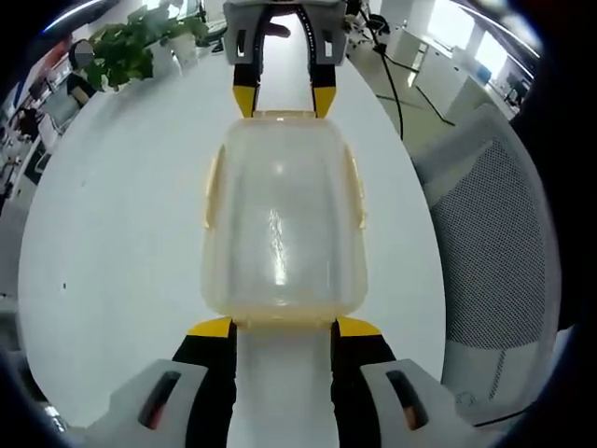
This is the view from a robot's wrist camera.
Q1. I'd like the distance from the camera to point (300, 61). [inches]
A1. Roughly 14.5 inches

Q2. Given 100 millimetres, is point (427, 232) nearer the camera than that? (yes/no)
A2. No

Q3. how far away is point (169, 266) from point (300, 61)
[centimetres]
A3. Roughly 51.8 centimetres

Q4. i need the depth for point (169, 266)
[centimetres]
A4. Roughly 18.7 centimetres

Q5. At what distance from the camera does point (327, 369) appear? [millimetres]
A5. Roughly 155 millimetres

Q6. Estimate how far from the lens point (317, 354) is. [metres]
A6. Roughly 0.161 metres

